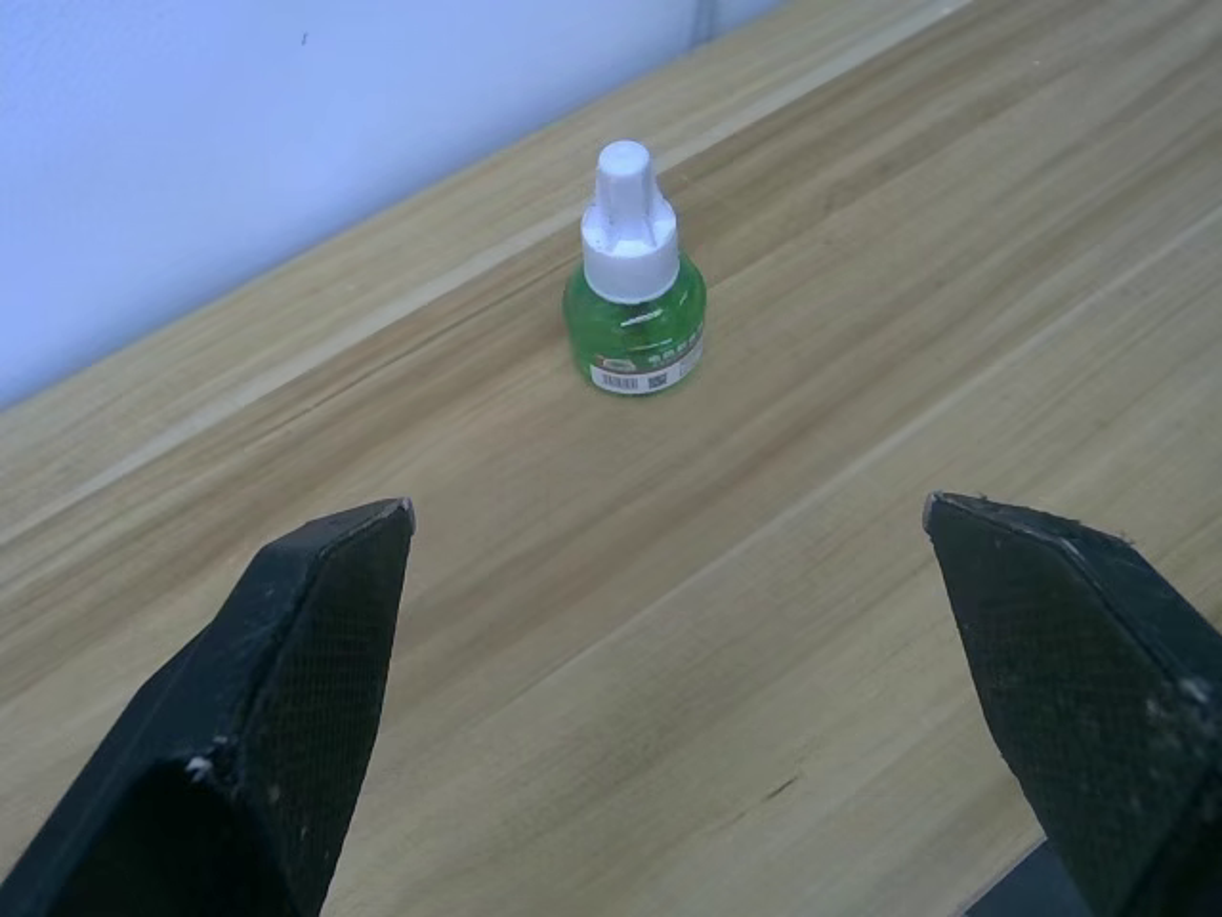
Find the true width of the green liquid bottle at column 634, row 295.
around 3.6 cm
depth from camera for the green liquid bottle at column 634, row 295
around 21.1 cm
